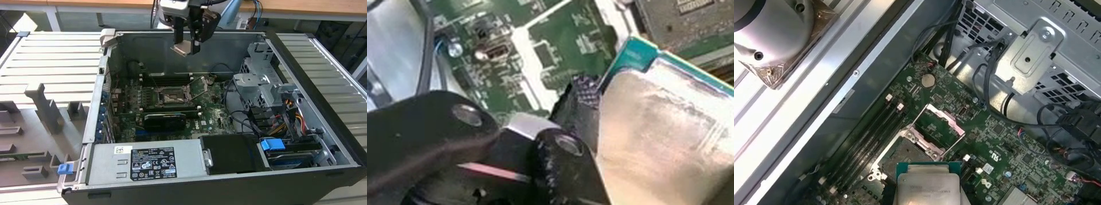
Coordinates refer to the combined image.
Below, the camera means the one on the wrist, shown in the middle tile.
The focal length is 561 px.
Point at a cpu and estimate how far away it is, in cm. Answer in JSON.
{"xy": [670, 150], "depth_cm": 14.6}
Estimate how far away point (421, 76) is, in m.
0.281
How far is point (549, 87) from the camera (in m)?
0.328
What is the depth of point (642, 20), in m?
0.299
